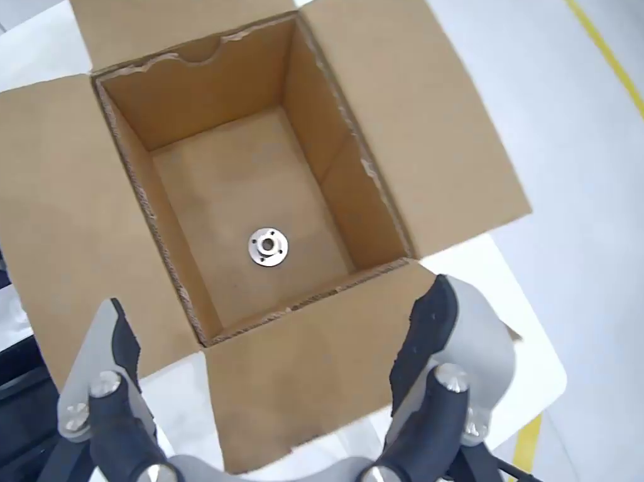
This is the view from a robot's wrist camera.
### What's the grasp width for the flange at pixel (267, 245)? (Unit: centimetres) No need to be exact. Answer in a sentence.
The breadth of the flange at pixel (267, 245) is about 6cm.

### Find the distance between the flange at pixel (267, 245) and the box at pixel (329, 169). (Unit: centimetres) No need to be exact. Answer in a sentence.
The flange at pixel (267, 245) and the box at pixel (329, 169) sit about 14cm from each other.

### How far does the flange at pixel (267, 245) lie from the point of view of this shot? (Unit: centimetres) No need to be exact. Answer in a sentence.
The flange at pixel (267, 245) appears at a camera distance of 44cm.

